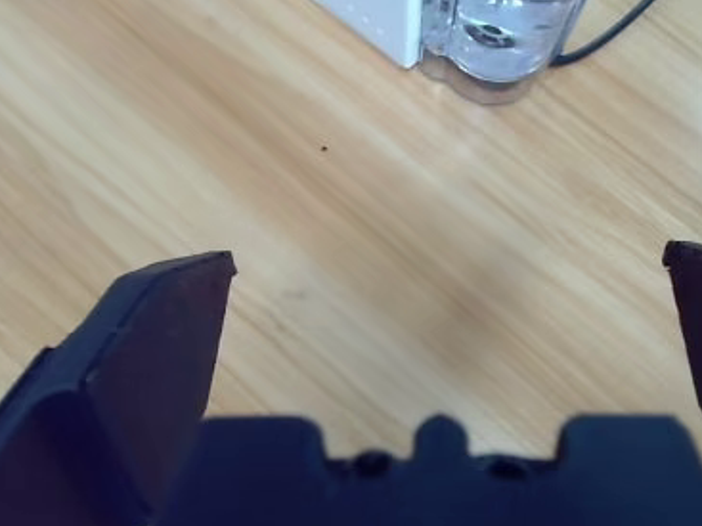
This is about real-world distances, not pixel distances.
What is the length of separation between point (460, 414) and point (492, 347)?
42 mm

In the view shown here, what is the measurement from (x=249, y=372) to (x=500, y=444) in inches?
5.59

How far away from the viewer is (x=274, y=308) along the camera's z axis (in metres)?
0.33

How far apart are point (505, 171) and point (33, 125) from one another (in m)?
0.28

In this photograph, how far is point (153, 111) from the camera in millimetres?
368

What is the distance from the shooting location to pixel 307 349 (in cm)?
32.0

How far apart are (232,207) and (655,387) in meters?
0.27

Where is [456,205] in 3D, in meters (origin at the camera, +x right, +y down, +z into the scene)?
(0.063, -0.035, 0.339)

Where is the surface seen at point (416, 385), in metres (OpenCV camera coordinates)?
(0.036, 0.068, 0.310)

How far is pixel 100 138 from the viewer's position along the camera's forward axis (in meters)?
0.36

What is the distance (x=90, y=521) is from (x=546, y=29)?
0.30 meters

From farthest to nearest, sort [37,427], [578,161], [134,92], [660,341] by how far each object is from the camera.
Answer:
[134,92] → [578,161] → [660,341] → [37,427]

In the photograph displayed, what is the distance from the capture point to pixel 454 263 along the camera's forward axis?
32.8cm

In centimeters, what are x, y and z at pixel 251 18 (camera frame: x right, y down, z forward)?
(-6.2, -15.7, 38.4)

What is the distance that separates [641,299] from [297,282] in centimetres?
20.2

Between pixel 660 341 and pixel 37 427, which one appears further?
pixel 660 341

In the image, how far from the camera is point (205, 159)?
35.7 centimetres

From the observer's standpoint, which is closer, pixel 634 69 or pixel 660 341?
pixel 660 341

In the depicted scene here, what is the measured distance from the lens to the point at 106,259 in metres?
0.34

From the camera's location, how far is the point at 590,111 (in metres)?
0.35

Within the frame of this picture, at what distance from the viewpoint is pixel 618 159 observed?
34.0 centimetres

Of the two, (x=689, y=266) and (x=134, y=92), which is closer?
(x=689, y=266)

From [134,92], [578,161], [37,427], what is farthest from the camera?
[134,92]
